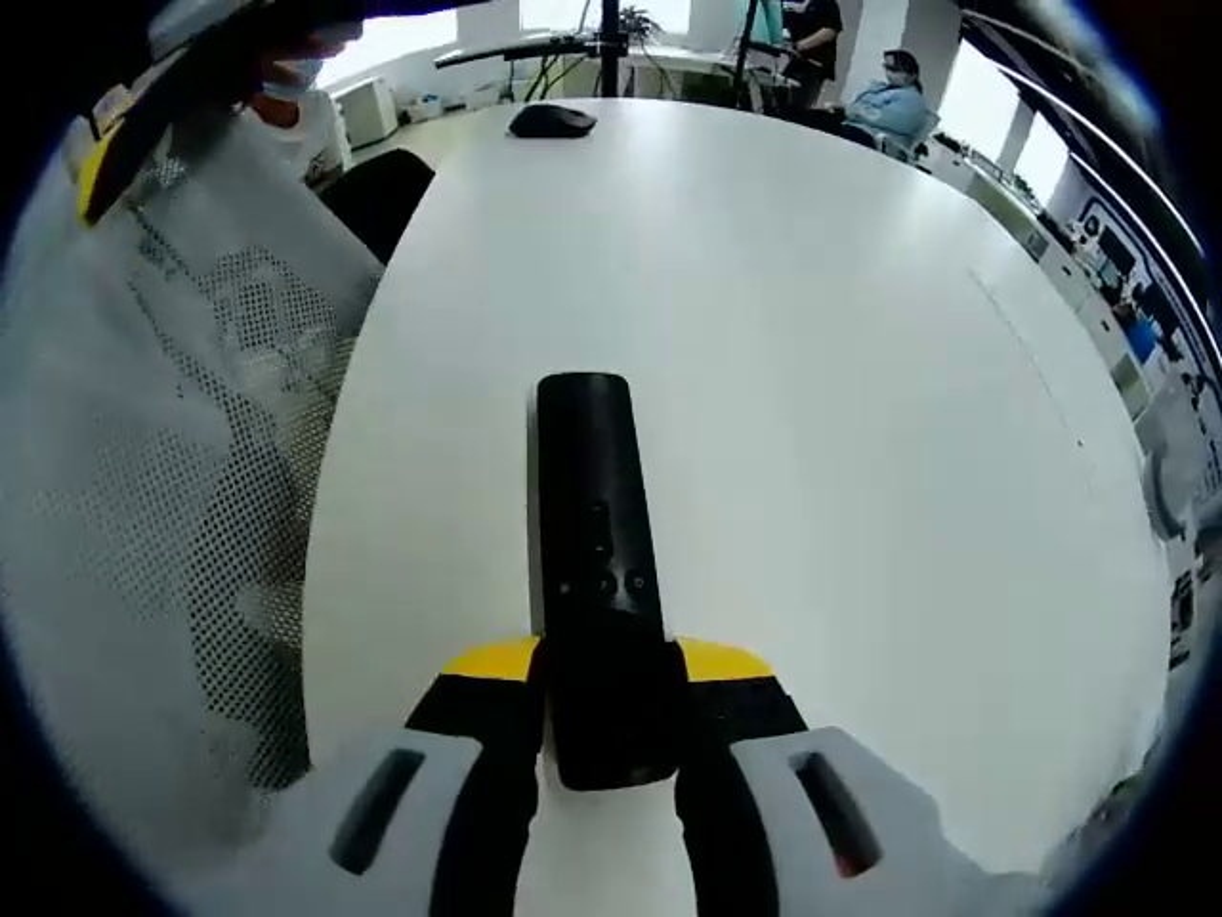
Before I do anything, I need to know how wide the black remote control is.
(1) 2.4 centimetres
(2) 3.6 centimetres
(3) 1.6 centimetres
Answer: (2)
Could you estimate how far the black remote control is from the camera?
(1) 5.3 centimetres
(2) 7.5 centimetres
(3) 10.5 centimetres
Answer: (3)
